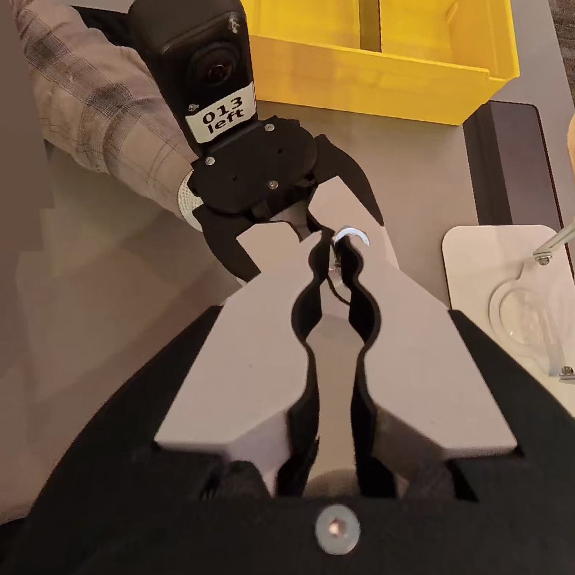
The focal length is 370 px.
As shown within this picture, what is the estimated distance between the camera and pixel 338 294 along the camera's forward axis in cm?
17.1

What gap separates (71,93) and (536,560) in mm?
394

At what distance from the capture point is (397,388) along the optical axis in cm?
7.2

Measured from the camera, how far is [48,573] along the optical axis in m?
0.05

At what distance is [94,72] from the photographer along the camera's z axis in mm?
319

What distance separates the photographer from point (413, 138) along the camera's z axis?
0.44 m

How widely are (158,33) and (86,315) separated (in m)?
0.29

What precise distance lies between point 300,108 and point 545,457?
1.493ft

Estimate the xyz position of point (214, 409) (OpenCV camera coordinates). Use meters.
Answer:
(-0.013, 0.023, 0.073)

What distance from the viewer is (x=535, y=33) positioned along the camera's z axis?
496 mm

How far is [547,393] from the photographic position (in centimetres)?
6.8

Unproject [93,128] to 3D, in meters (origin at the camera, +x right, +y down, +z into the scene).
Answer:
(-0.156, -0.132, 0.324)

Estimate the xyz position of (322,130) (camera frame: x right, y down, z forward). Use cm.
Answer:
(4.5, -18.9, 43.6)

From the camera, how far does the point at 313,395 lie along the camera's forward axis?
0.07m

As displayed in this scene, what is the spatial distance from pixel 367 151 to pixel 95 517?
1.452 feet

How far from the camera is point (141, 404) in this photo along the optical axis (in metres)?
0.08
